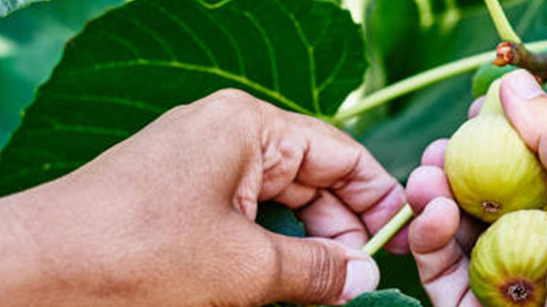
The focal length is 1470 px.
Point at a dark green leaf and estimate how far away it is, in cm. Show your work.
Position in the image: (181, 72)
Edges: (1, 153), (350, 19)
Span in the image = sqrt((350 - 1)^2 + (153 - 19)^2) = 374 px
Physical span: about 17.2 cm
Depth = focal length * physical span / span in the image = 1470 * 17.2 / 374 = 67.6 cm
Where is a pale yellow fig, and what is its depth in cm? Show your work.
Position in the image: (495, 166)
Edges: (473, 118), (515, 210)
Span in the image = sqrt((515 - 473)^2 + (210 - 118)^2) = 101 px
Physical span: about 4.1 cm
Depth = focal length * physical span / span in the image = 1470 * 4.1 / 101 = 59.7 cm
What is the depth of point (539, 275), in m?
0.59
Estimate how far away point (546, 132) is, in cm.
59.9
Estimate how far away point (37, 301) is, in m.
0.54
